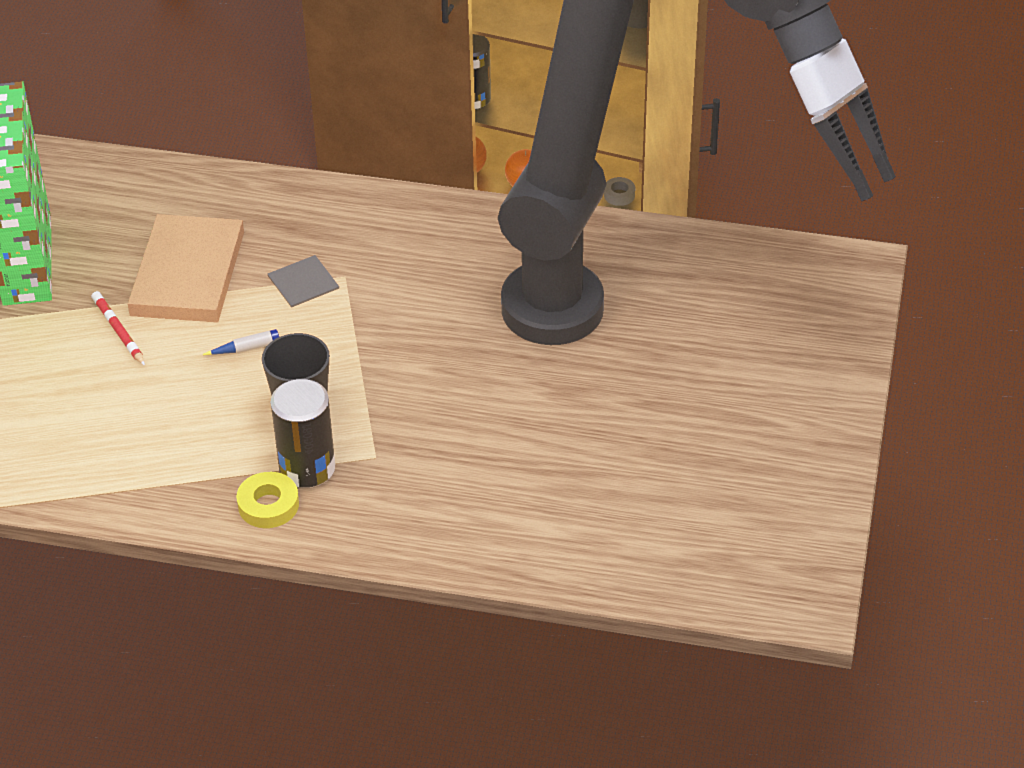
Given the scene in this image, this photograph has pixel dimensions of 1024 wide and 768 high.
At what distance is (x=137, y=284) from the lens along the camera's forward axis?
2.955m

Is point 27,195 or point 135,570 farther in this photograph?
point 135,570

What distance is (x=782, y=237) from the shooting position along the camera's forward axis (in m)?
3.037

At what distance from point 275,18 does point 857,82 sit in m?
2.196

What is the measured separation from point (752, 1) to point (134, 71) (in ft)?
7.139

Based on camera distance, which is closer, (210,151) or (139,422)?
(139,422)

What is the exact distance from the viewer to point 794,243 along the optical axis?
3028 mm

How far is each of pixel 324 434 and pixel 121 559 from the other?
1044 millimetres

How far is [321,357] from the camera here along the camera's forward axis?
2771 millimetres

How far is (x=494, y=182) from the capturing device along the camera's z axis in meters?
4.231

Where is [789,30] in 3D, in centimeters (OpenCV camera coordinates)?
(30.0, -38.3, 254.5)

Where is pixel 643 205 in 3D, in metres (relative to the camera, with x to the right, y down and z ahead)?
(0.226, -0.306, 4.033)

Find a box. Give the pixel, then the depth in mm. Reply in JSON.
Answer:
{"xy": [186, 268], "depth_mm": 2974}

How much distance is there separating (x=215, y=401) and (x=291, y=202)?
369 mm

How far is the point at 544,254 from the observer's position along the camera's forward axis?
2805 millimetres

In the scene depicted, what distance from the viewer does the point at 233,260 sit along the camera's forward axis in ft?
9.842

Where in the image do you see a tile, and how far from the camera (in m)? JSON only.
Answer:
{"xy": [303, 281], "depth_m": 2.983}

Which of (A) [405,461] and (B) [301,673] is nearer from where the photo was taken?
(A) [405,461]

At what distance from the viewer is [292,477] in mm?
2730
